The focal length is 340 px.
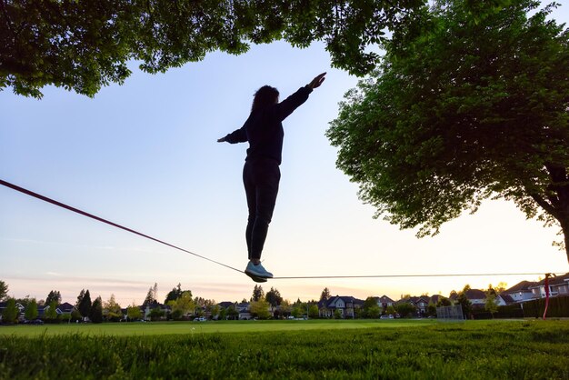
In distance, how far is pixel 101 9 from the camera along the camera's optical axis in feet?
24.6

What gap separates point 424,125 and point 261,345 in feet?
32.8

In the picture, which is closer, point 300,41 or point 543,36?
point 300,41

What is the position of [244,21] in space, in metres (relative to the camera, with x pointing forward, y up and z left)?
(7.59, 3.75, 0.90)

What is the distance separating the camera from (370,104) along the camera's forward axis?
15.1 metres

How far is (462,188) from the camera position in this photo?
15.3m

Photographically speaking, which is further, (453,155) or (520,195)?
(520,195)

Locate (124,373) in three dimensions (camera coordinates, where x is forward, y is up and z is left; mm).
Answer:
(2344, -1259, 1097)

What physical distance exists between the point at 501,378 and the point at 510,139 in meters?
10.8

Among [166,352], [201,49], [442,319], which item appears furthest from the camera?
[442,319]

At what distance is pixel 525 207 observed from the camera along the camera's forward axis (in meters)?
17.0

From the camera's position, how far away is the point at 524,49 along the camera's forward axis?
1216 centimetres

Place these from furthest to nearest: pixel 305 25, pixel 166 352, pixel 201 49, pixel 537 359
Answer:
pixel 201 49, pixel 305 25, pixel 537 359, pixel 166 352

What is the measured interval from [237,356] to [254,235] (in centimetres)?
144

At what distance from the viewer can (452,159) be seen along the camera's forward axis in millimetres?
12922

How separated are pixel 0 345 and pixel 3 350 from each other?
0.25 meters

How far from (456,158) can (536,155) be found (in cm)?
244

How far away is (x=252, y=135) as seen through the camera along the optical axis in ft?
15.2

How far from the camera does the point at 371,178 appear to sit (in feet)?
51.0

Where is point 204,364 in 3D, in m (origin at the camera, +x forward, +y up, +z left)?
(3.18, -1.62, 0.74)

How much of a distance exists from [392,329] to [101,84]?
1143cm

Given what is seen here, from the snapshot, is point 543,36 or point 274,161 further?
point 543,36

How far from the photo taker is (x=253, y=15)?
7.55 m
